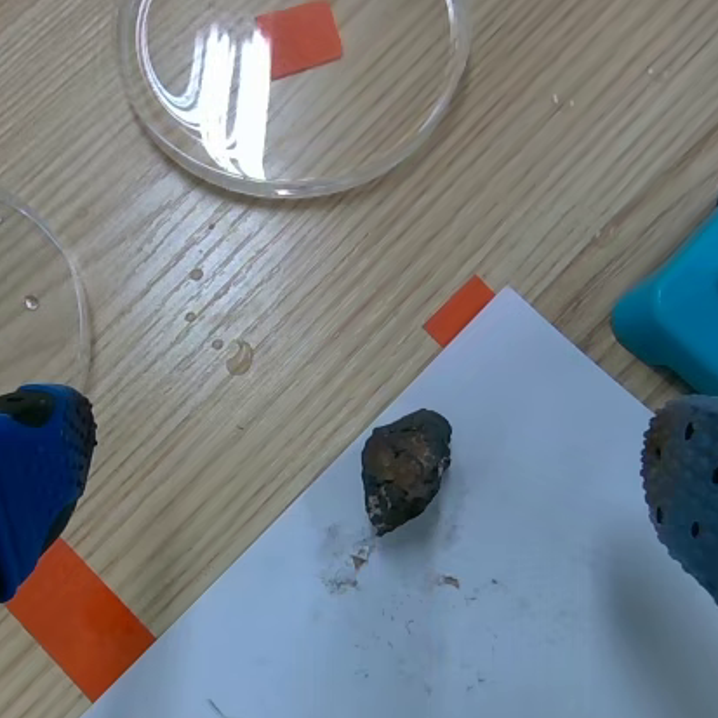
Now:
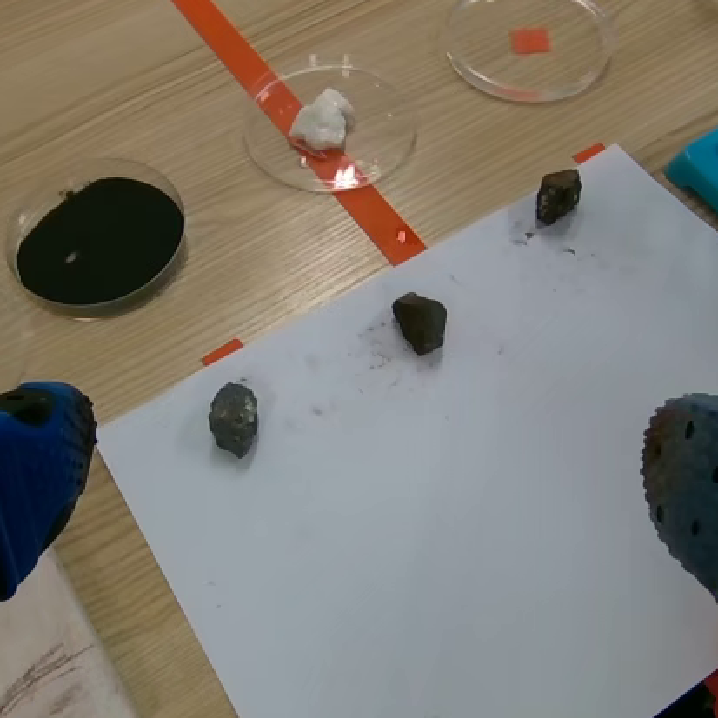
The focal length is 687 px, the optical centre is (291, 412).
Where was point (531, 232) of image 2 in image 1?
[362, 549]
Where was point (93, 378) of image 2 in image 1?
out of view
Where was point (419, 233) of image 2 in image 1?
[135, 602]
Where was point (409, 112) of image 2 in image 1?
[73, 277]
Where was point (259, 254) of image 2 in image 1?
out of view
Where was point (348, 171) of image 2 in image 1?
out of view
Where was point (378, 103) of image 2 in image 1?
[5, 267]
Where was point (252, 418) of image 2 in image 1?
out of view
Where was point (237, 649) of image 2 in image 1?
out of view
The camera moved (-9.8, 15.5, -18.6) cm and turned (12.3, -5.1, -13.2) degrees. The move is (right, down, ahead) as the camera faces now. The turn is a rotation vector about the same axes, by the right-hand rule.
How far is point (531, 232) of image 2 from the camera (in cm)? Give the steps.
In image 1: (362, 549)
Lens distortion: small
Corrected for the turn = (362, 549) rotated by (-12.3, 5.1, 13.2) degrees = (378, 735)
Shift in y = 735 - 232 = 503 px
Pixels from centre = 735 - 412 = 323 px
Depth = (focal length × move down - pixels from centre × move ahead) / shift = (687 × 15.5 - 323 × (-18.6)) / 503 = (10648.5 - (-6007.8)) / 503 = 16656.3 / 503 = 33.1 cm
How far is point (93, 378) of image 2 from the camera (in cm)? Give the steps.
In image 1: out of view, so can't triangulate
Depth ≈ 30.8 cm
